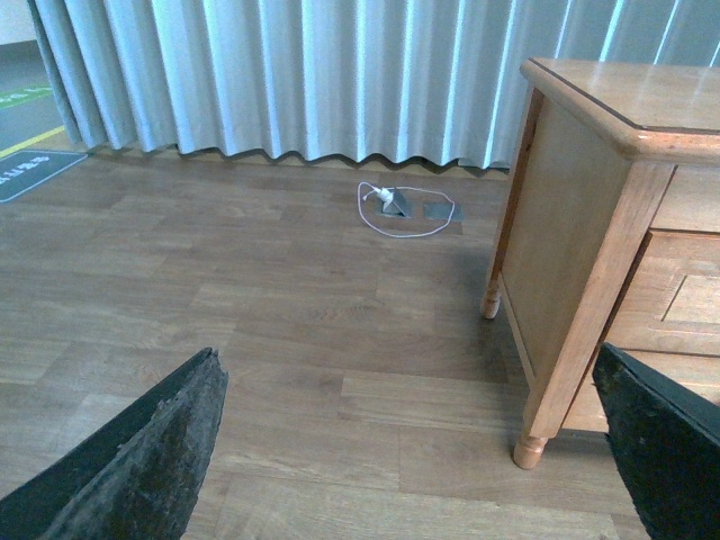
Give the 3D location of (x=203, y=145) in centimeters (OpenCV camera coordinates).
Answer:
(-63.9, -53.3, 181.8)

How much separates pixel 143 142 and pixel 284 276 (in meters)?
1.067

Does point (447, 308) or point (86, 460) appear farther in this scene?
point (447, 308)

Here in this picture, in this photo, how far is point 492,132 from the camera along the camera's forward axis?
5.501 feet

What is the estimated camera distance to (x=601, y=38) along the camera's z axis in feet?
4.683

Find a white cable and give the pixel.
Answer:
[385,195]

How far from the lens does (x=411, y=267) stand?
118.5 cm

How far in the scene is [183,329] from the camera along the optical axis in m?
0.949

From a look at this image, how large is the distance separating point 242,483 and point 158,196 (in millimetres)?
1174

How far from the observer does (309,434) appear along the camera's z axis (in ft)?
2.399

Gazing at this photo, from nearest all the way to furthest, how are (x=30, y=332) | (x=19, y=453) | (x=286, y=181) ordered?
(x=19, y=453) → (x=30, y=332) → (x=286, y=181)

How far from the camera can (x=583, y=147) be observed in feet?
1.644

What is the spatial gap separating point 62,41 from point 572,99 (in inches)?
70.82

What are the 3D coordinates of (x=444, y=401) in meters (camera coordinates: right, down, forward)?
(0.151, 0.222, 0.800)

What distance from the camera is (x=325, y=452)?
703mm

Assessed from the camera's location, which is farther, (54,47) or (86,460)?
(54,47)

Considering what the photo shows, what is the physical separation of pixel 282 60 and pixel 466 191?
80.7 cm

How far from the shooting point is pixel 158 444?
7.2 centimetres
